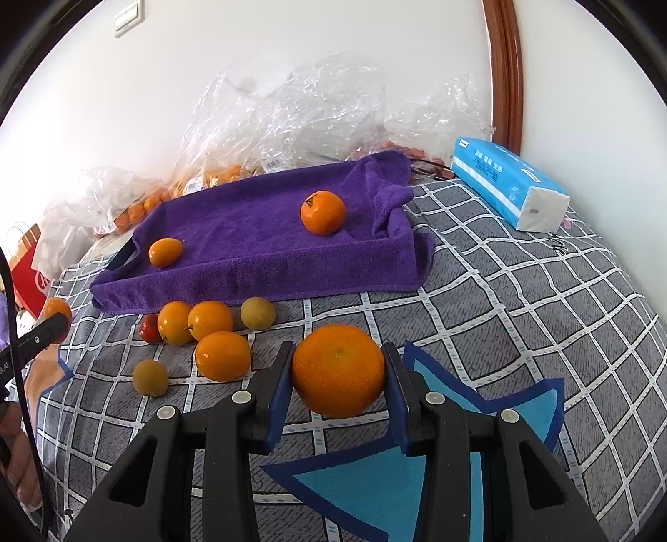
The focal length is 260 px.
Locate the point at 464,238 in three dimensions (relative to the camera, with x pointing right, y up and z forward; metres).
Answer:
(0.119, 0.043, 0.219)

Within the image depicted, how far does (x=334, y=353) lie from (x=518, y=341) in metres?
0.112

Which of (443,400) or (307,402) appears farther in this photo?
(307,402)

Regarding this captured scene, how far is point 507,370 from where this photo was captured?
0.389ft

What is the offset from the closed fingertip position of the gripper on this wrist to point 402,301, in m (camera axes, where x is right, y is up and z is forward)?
(0.043, 0.024, 0.047)

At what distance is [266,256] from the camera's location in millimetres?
173

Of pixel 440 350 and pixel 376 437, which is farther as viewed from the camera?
pixel 440 350

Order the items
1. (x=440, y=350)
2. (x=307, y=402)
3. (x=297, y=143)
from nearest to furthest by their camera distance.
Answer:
(x=307, y=402)
(x=440, y=350)
(x=297, y=143)

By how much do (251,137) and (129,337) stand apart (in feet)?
1.185

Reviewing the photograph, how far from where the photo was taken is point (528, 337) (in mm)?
128

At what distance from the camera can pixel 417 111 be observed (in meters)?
0.360

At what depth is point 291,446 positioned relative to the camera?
108mm

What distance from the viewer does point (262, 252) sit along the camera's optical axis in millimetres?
235

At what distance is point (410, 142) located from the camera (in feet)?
1.221

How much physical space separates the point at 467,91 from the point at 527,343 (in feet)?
1.413

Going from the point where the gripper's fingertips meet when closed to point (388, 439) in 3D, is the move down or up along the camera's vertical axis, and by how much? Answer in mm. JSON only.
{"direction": "down", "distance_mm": 39}

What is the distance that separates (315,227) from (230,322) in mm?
116

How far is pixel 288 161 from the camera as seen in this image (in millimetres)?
344

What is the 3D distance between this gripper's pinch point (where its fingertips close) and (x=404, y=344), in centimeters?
4.5

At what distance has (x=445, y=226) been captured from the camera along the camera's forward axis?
243 mm

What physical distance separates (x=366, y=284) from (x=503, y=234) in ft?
0.488

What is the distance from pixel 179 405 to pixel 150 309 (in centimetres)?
10.6

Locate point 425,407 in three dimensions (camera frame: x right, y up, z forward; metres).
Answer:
(0.028, -0.039, 0.072)

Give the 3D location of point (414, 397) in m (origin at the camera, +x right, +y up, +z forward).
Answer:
(0.025, -0.038, 0.078)

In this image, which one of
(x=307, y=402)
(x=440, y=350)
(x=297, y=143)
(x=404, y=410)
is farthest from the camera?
(x=297, y=143)

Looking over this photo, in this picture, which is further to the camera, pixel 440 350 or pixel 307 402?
pixel 440 350

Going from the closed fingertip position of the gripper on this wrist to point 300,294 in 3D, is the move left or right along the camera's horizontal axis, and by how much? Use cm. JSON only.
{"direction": "left", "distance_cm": 2.8}
